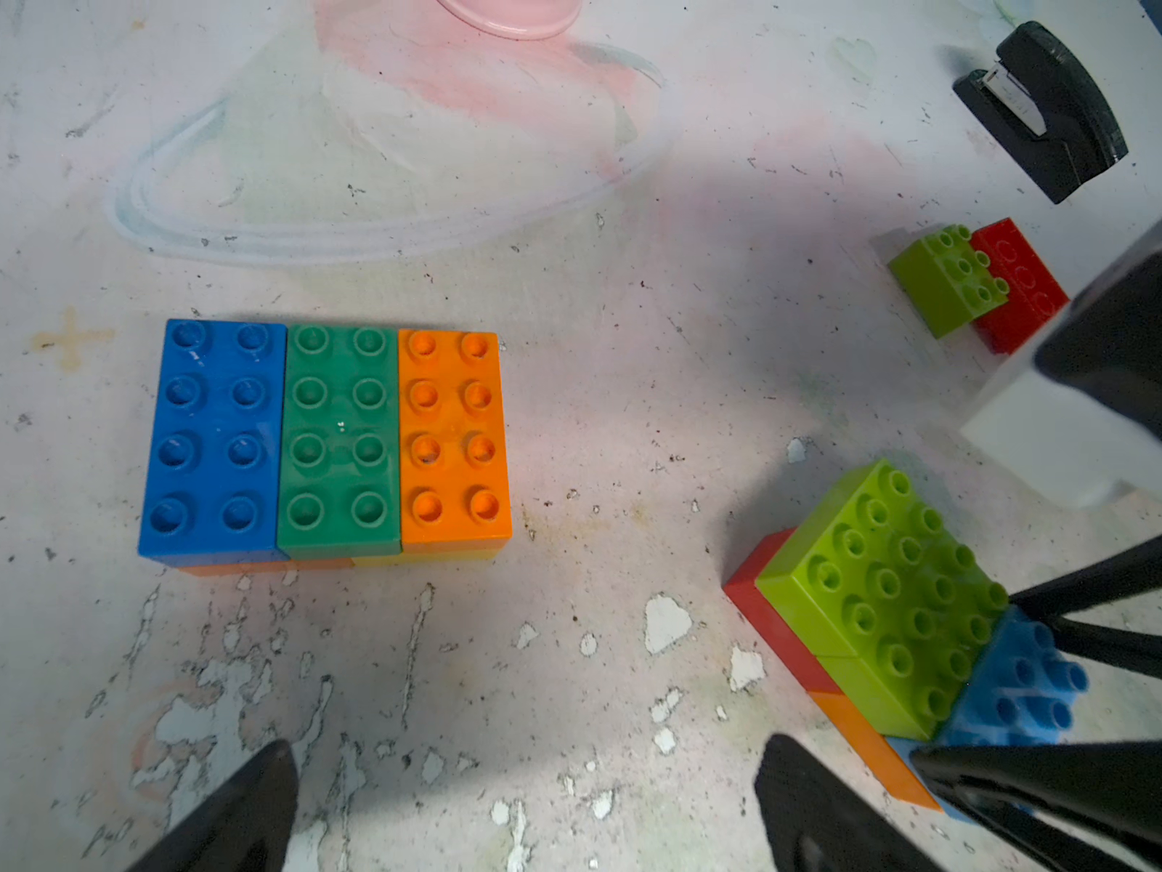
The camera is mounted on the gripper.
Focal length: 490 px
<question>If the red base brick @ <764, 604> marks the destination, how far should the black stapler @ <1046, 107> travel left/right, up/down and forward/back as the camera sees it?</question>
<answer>left by 237 millimetres, down by 255 millimetres and back by 130 millimetres</answer>
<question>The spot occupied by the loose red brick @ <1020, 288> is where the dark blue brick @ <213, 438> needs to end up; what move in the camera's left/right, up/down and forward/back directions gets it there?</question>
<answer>right by 342 millimetres, up by 80 millimetres and forward by 120 millimetres</answer>
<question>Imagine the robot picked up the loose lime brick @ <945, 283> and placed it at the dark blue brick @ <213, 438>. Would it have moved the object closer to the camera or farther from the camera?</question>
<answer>closer</answer>
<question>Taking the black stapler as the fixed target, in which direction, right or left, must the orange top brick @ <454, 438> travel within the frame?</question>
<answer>right</answer>
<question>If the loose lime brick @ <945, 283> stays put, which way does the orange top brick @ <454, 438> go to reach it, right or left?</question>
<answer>right</answer>
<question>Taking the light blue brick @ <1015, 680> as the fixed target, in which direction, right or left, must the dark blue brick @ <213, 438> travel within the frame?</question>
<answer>right</answer>
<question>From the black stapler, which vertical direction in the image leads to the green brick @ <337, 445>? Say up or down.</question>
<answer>down</answer>
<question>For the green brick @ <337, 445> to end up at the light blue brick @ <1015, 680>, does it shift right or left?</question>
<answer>right</answer>
